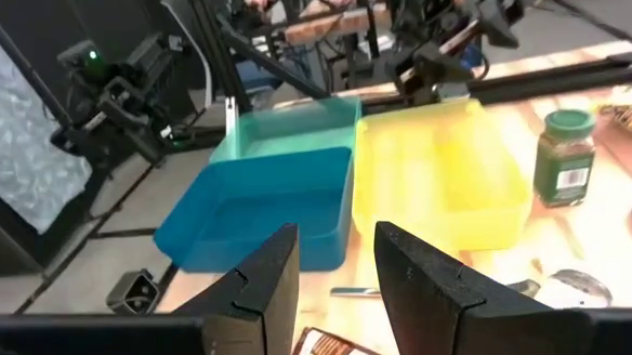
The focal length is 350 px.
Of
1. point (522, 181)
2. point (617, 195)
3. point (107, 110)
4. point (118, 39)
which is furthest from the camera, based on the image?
point (118, 39)

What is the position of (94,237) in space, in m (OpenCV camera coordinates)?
(-1.452, 0.394, 2.271)

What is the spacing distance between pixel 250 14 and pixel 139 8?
82.87 inches

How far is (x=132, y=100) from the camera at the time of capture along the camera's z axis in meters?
0.71

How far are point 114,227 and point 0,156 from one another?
28.75 inches

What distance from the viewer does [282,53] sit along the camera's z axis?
1817 mm

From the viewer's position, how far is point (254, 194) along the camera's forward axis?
59.6 cm

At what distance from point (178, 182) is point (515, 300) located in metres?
2.77

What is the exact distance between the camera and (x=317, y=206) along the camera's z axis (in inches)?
21.17

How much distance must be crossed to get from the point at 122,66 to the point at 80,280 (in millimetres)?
1707

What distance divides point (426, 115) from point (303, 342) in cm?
39.5

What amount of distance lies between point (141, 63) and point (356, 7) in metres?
1.10

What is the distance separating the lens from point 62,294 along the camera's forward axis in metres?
1.88

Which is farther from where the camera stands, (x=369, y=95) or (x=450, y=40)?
(x=369, y=95)

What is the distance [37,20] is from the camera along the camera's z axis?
7.910ft

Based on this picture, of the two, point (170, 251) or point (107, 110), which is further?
point (107, 110)

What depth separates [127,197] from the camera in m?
2.63

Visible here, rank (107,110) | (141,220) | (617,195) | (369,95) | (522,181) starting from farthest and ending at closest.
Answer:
(141,220)
(369,95)
(107,110)
(617,195)
(522,181)

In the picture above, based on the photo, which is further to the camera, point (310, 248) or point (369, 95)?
point (369, 95)

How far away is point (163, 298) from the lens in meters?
0.46

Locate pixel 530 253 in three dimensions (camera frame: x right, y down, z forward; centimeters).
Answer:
(23.0, 8.2, 37.7)

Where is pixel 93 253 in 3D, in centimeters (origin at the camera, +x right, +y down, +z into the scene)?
(-136.6, 46.9, 212.3)

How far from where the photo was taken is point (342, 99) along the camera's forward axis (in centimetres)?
67.9
